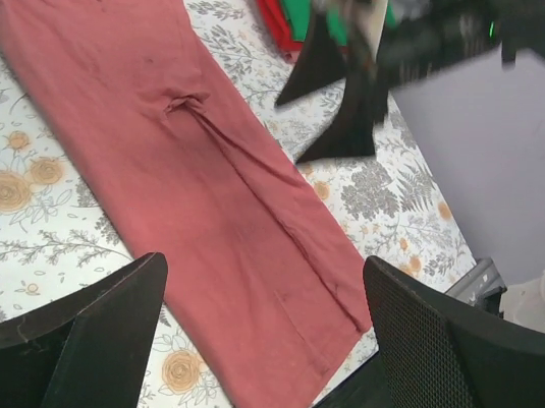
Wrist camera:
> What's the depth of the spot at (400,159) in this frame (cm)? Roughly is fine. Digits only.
77
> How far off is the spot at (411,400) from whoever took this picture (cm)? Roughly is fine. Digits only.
10
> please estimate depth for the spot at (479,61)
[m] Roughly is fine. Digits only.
0.74
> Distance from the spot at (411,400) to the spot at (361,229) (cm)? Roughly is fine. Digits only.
54
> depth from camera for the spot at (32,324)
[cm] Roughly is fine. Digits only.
8
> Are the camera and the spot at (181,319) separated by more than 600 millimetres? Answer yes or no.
no
